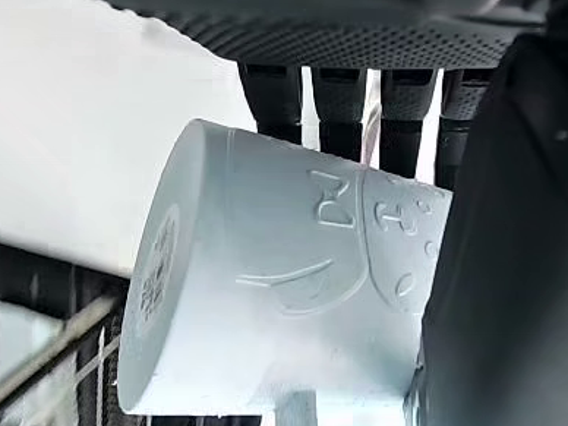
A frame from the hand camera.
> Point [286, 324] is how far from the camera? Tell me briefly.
From where the picture was taken, point [286, 324] is about 8.9 centimetres away.
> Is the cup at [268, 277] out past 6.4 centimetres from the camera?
Yes
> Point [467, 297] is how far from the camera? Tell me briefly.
Looking through the camera, point [467, 297] is about 5.8 centimetres away.
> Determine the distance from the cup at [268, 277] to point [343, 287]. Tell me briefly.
A string stretched from the cup at [268, 277] to point [343, 287] would measure 1.6 centimetres.
